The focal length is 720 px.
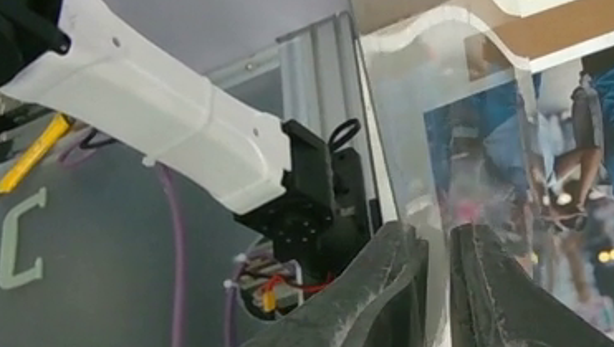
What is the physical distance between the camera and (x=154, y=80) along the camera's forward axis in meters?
0.462

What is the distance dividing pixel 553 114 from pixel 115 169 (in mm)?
519

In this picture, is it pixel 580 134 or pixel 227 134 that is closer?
pixel 227 134

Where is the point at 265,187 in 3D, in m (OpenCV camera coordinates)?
(-0.027, 0.010, 0.540)

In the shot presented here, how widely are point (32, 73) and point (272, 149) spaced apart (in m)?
0.174

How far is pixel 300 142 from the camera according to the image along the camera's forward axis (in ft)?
1.887

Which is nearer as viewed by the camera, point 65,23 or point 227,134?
point 65,23

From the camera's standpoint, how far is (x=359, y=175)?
696 mm

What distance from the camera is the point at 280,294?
2.201 feet

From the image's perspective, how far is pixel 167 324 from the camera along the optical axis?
2.411 ft

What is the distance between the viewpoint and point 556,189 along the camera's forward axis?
0.583 m

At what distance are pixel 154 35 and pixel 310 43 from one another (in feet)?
0.565

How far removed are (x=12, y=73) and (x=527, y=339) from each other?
0.382m

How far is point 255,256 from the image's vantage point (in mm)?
714

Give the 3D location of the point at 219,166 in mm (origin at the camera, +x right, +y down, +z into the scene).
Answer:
(-58, -6, 521)

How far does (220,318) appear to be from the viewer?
0.706m

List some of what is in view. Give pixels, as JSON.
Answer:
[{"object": "sheet", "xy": [414, 2]}]

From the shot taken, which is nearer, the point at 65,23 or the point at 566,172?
the point at 65,23
